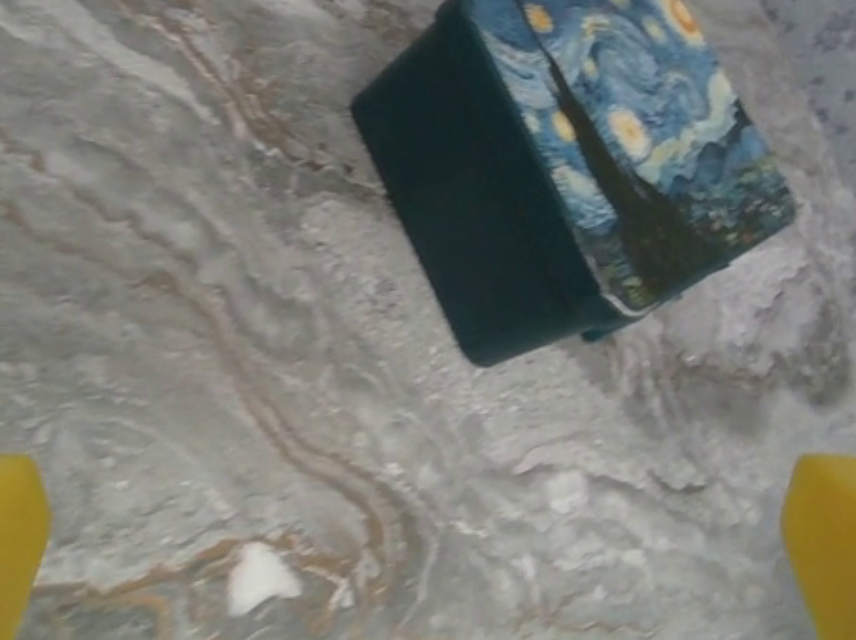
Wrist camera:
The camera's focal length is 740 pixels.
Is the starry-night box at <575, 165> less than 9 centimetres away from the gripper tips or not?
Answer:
Nope
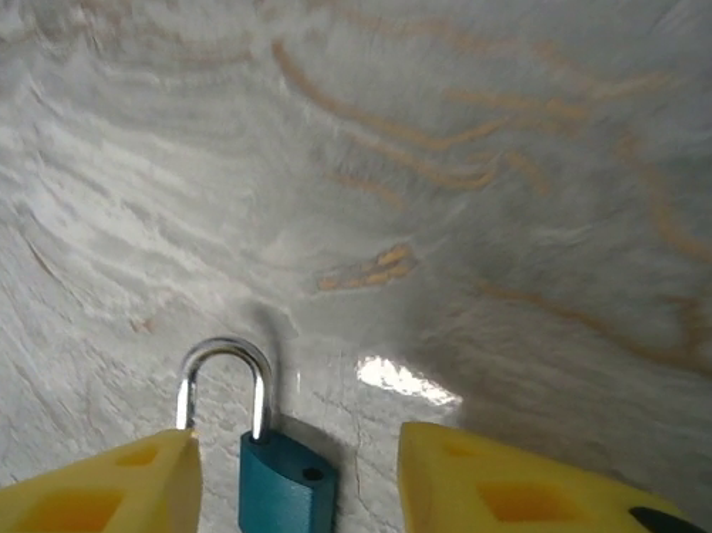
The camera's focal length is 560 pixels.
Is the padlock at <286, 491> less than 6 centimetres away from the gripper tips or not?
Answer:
Yep
